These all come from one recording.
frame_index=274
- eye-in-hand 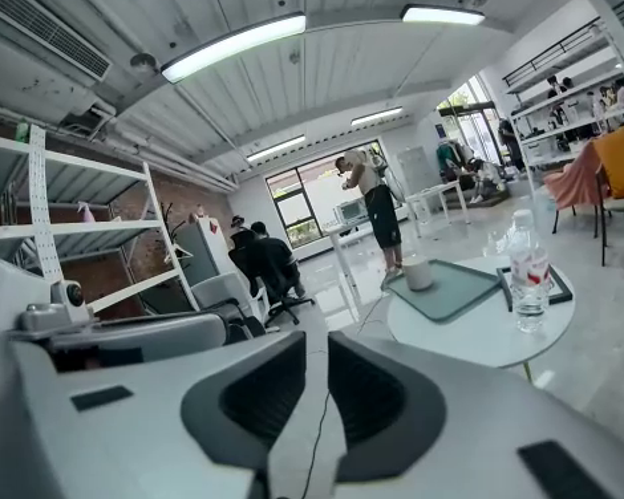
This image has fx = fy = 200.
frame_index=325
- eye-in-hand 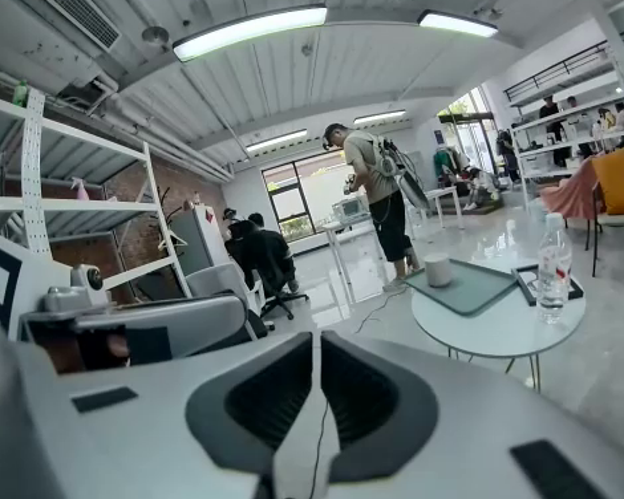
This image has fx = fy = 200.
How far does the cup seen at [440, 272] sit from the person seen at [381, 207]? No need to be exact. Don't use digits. one hundred thirty centimetres
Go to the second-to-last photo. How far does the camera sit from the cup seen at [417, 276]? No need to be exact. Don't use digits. fifty-eight centimetres
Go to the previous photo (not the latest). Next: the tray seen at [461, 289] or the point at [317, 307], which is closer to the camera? the tray seen at [461, 289]
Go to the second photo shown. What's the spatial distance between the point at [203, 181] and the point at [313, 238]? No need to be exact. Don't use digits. two hundred seventy-seven centimetres
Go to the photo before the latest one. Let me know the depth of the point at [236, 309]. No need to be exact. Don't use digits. one hundred sixty-seven centimetres
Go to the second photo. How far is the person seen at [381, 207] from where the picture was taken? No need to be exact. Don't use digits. one hundred seventy-six centimetres
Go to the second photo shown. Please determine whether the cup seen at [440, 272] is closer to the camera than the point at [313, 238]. yes
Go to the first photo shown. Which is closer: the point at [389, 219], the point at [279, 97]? the point at [389, 219]
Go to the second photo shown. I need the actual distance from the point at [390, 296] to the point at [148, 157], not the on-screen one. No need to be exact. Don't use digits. two hundred fifty-eight centimetres
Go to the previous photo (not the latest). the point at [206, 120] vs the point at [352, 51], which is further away the point at [206, 120]
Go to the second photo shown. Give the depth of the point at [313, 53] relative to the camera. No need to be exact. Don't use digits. one hundred eighty-one centimetres
